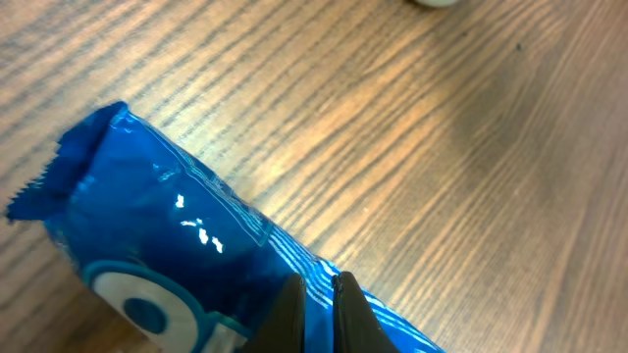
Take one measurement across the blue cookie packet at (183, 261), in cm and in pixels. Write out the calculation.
Physical span: about 4.2 cm
Endpoints: (134, 324), (235, 195)
Span in the image = sqrt((235 - 134)^2 + (324 - 195)^2) = 164 px
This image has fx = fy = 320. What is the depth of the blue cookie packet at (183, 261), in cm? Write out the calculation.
Depth = focal length * physical span / span in the image = 320 * 4.2 / 164 = 8.2 cm
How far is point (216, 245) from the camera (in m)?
0.084
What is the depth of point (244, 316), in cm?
8.6
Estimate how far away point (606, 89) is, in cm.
23.7
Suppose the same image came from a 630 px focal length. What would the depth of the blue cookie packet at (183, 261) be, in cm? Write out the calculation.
Depth = focal length * physical span / span in the image = 630 * 4.2 / 164 = 16.1 cm
